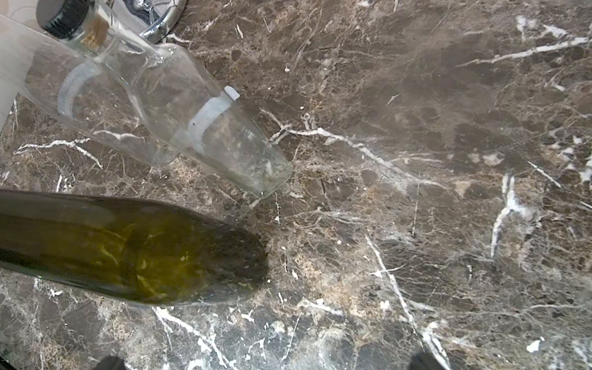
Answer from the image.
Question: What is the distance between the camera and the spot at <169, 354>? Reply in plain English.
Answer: I'd say 38.4 cm.

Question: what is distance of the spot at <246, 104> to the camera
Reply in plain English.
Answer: Depth: 43.7 cm.

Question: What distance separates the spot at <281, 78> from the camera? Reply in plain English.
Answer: The camera is 43.0 cm from the spot at <281, 78>.

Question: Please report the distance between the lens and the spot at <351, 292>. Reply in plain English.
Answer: I'd say 34.1 cm.

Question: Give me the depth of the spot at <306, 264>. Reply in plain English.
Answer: 36.1 cm, roughly.

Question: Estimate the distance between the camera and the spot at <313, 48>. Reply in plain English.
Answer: It's about 42.6 cm away.

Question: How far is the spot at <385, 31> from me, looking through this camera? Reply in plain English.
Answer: About 40.0 cm.

